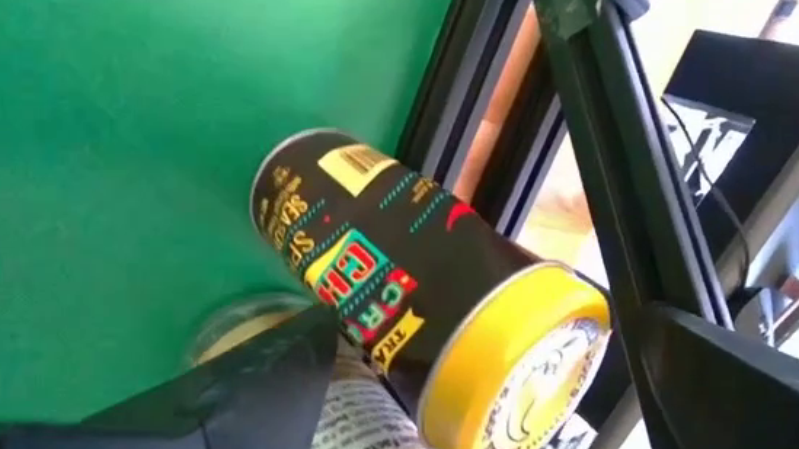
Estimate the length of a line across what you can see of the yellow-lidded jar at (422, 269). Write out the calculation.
Real size ≈ 11.8 cm
Edge pixels: (295, 136), (567, 420)
Apparent size = sqrt((567 - 295)^2 + (420 - 136)^2) = 393 px
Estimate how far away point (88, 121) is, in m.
0.122
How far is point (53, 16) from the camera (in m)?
0.108
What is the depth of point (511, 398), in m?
0.101
